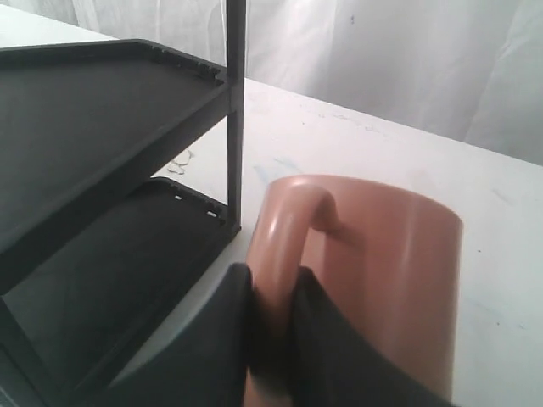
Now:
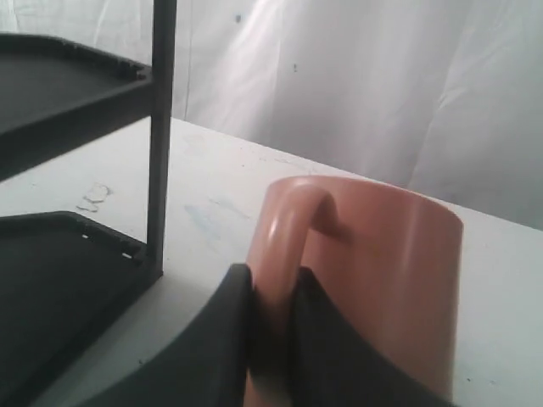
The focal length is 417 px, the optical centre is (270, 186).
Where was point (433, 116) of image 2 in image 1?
[495, 65]
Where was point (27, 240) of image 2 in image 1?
[133, 202]
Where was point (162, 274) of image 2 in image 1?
[240, 229]
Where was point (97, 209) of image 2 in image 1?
[183, 172]
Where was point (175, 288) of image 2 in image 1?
[250, 241]
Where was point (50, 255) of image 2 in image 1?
[152, 215]
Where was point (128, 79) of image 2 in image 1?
[208, 81]
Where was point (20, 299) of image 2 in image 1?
[136, 251]
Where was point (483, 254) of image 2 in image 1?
[532, 207]
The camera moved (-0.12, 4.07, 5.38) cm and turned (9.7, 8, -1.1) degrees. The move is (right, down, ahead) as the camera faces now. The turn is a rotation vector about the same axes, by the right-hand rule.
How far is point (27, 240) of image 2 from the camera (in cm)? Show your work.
Same point in image 1: (133, 202)
Lens distortion: small
Without the rotation = (133, 202) rotated by (-9.7, -8, 1.1) degrees = (60, 274)
Parallax in y = 274 - 240 = 34 px
Pixels from centre = 274 - 186 = 88 px
Depth = (focal length * move down - pixels from centre * move ahead) / parallax = (417 * 4.07 - 88 * 5.38) / 34 = (1697.19 - 473.44) / 34 = 1223.75 / 34 = 36.0 cm
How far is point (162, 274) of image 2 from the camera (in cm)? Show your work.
Same point in image 1: (240, 229)
Lens distortion: small
Without the rotation = (240, 229) rotated by (-9.7, -8, 1.1) degrees = (177, 303)
Parallax in y = 303 - 274 = 29 px
Pixels from centre = 303 - 186 = 117 px
Depth = (focal length * move down - pixels from centre * move ahead) / parallax = (417 * 4.07 - 117 * 5.38) / 29 = (1697.19 - 629.46) / 29 = 1067.73 / 29 = 36.8 cm
